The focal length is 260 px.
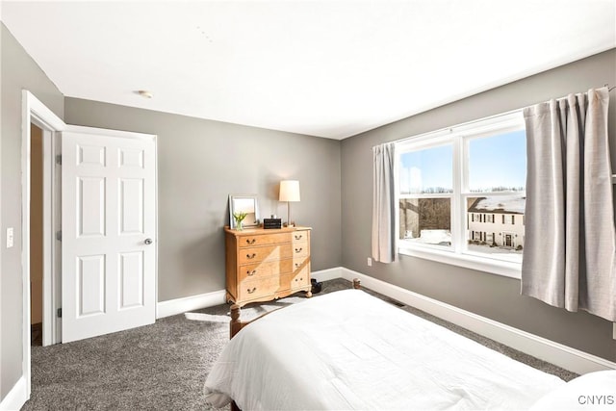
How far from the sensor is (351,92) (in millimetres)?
2711

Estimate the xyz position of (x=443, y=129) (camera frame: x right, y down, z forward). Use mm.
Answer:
(1549, -871, 3025)

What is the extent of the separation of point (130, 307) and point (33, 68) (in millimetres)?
2339

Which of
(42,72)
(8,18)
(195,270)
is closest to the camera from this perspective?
(8,18)

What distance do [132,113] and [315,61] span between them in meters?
2.30

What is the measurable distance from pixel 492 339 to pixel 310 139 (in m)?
3.48

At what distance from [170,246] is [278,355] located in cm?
255

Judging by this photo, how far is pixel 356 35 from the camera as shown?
178cm

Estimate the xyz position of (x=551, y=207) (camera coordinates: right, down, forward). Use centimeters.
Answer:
(199, 2, 215)

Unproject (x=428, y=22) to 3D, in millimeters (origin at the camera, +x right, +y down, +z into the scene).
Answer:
(764, -1156, 1670)

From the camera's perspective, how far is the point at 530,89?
7.68ft

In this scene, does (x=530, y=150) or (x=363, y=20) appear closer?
(x=363, y=20)

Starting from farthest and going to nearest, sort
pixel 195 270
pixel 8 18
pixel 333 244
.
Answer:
pixel 333 244
pixel 195 270
pixel 8 18

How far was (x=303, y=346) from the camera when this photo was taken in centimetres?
130

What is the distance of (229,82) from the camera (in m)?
2.46

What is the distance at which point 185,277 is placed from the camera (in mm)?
3338

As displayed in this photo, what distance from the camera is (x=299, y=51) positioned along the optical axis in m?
1.96

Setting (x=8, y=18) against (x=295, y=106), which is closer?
(x=8, y=18)

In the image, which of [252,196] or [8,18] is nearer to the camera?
[8,18]

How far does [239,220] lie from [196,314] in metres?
1.24

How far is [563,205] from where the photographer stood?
2.07 meters

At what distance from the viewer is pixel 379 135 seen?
3873mm

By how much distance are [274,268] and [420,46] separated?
2803mm
